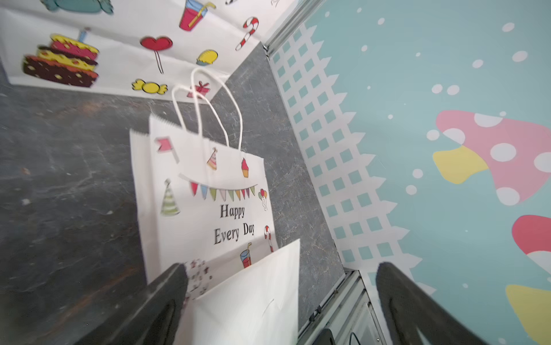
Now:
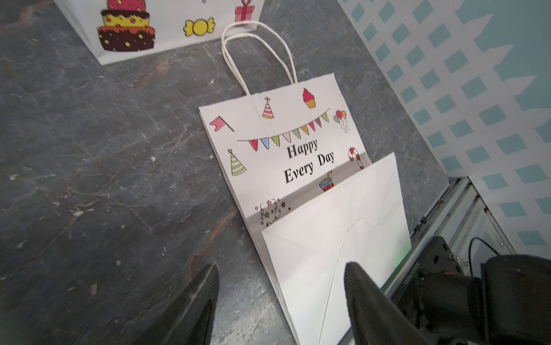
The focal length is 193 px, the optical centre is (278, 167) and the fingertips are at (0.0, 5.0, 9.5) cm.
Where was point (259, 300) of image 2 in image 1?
out of view
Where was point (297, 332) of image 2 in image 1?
out of view
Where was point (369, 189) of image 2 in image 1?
[283, 269]
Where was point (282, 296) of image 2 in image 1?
out of view
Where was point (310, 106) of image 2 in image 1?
[245, 175]
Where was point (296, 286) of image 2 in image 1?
out of view
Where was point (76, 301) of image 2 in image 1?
out of view
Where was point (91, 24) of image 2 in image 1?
[19, 51]
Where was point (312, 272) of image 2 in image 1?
out of view
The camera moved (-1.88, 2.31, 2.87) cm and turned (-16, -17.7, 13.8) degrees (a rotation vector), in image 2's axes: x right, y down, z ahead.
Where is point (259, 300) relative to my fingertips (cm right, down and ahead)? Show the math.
Match in image 1: out of view, so can't triangulate
Depth by eye ≈ 18.3 cm
Right of the camera ≈ -1.7 cm
Down from the camera ≈ 11.8 cm
From the fingertips = (right, down, depth) − fingertips = (-1.7, 11.8, 18.3) − (0.0, 5.0, 9.5) = (-1.7, 6.8, 8.8) cm
Is that point where the fingertips would close? no
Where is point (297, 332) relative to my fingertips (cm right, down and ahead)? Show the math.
Match in image 1: out of view, so can't triangulate
Depth by eye ≈ 18.2 cm
Right of the camera ≈ 1.8 cm
Down from the camera ≈ 14.6 cm
From the fingertips = (right, down, depth) − fingertips = (1.8, 14.6, 18.2) − (0.0, 5.0, 9.5) = (1.8, 9.6, 8.7) cm
Is that point where the fingertips would close? no
